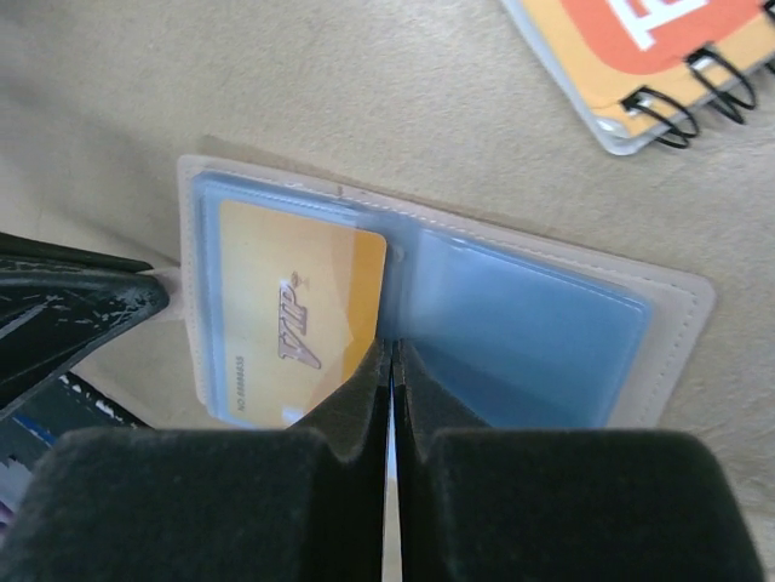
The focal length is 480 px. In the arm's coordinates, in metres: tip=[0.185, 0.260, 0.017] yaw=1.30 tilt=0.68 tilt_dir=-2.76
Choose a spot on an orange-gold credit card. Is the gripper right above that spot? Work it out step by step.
Orange-gold credit card: at (299, 275)
Where the gripper would land: (401, 339)
Offset right in the image ≈ -0.029 m
Offset up in the image ≈ 0.022 m
Image right, in the arm's axes = (cos(yaw), sin(yaw)) = (cos(1.30), sin(1.30)) = (0.267, 0.964)
Image up, in the arm's axes = (-sin(yaw), cos(yaw)) = (-0.964, 0.267)
Move = offset right × image right + offset up × image up = -0.029 × (0.267, 0.964) + 0.022 × (-0.964, 0.267) = (-0.029, -0.022) m
Target = tip + move = (0.185, 0.260) + (-0.029, -0.022) = (0.156, 0.238) m
Length of the move = √((-0.029)² + (-0.022)²) = 0.036 m
Lined up (within 0.02 m)? 0.036 ≥ 0.02, so no
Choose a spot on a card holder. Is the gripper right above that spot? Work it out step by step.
Card holder: at (545, 332)
Where the gripper would land: (401, 339)
Offset right in the image ≈ 0.045 m
Offset up in the image ≈ 0.013 m
Image right, in the arm's axes = (cos(yaw), sin(yaw)) = (cos(1.30), sin(1.30)) = (0.267, 0.964)
Image up, in the arm's axes = (-sin(yaw), cos(yaw)) = (-0.964, 0.267)
Move = offset right × image right + offset up × image up = 0.045 × (0.267, 0.964) + 0.013 × (-0.964, 0.267) = (-0.001, 0.047) m
Target = tip + move = (0.185, 0.260) + (-0.001, 0.047) = (0.184, 0.307) m
Length of the move = √((-0.001)² + 0.047²) = 0.047 m
Lined up (within 0.02 m)? 0.047 ≥ 0.02, so no
